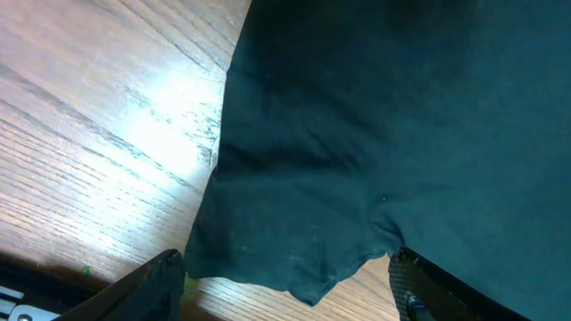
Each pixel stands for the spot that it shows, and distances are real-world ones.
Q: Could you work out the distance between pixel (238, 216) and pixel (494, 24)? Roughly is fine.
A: 212 mm
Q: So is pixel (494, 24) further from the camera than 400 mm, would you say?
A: nope
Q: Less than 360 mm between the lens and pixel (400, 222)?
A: yep
